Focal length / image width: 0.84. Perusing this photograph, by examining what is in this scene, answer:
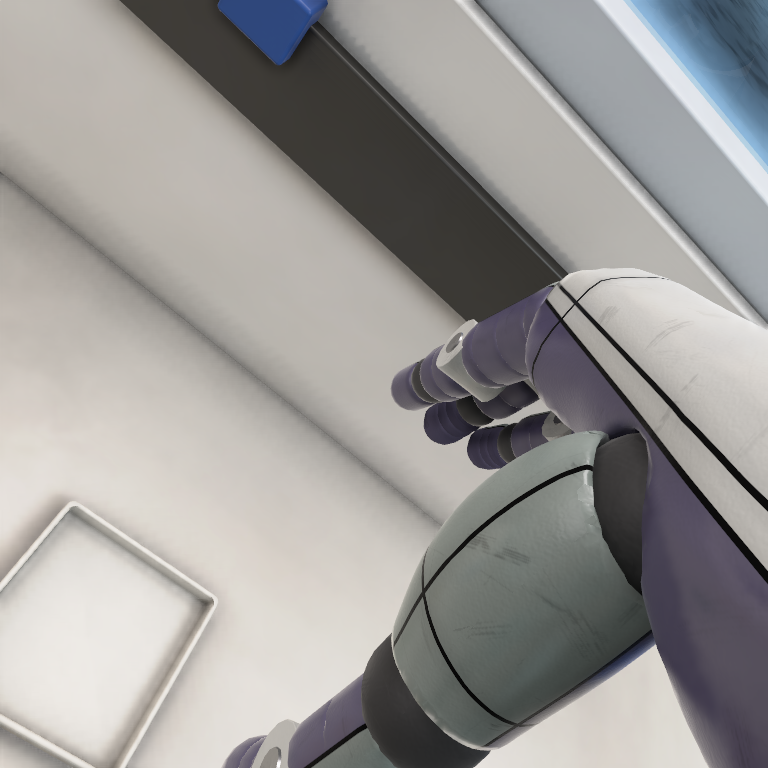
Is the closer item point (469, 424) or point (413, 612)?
point (413, 612)

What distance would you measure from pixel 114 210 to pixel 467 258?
0.228 meters

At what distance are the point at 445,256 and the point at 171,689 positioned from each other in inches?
10.80

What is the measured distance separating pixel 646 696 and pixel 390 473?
0.323 metres

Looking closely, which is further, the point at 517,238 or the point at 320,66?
the point at 517,238

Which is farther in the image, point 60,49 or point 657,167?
point 60,49

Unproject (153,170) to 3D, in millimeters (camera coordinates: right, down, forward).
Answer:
(-133, -123, 374)

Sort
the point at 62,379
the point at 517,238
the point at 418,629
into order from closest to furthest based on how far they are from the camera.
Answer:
the point at 418,629
the point at 517,238
the point at 62,379

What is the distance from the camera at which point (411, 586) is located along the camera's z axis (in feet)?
0.317

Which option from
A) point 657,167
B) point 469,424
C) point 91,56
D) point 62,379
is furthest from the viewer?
point 62,379

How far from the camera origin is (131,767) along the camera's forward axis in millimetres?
326

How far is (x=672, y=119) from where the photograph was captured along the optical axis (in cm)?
27.4

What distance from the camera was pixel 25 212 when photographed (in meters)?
0.418

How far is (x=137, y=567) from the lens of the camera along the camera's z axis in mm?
365

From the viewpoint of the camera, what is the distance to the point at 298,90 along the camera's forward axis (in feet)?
0.992

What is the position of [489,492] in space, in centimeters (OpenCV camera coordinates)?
(1.4, 1.5, 8.9)

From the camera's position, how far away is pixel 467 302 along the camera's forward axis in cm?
35.1

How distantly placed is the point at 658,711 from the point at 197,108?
1.982ft

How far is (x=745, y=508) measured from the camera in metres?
0.061

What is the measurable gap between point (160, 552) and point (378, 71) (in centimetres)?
28.4

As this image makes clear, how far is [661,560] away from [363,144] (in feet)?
0.913

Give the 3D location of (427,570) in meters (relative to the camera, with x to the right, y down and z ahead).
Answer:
(0.006, 0.027, 0.093)

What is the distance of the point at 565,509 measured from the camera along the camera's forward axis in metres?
0.079
